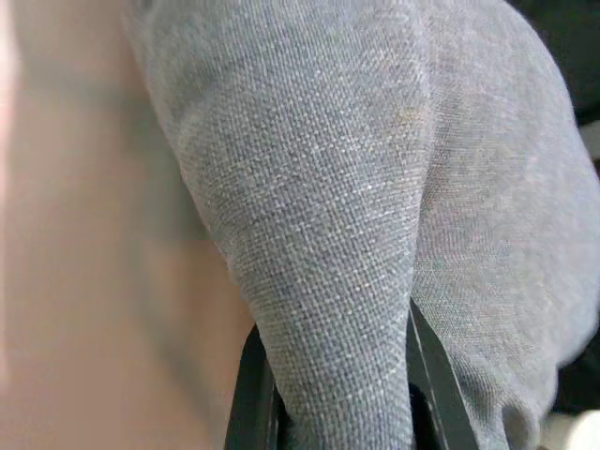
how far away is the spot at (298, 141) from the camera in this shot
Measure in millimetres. Somewhere near 64 mm.
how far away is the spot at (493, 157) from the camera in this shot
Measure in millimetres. Somewhere near 111 mm.
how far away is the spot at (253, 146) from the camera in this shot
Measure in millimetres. Somewhere near 66 mm.
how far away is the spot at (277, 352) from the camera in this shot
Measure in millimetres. Somewhere near 63 mm.
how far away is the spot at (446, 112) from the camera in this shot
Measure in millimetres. Somewhere near 99 mm.
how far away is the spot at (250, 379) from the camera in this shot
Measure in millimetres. Somewhere near 67 mm.
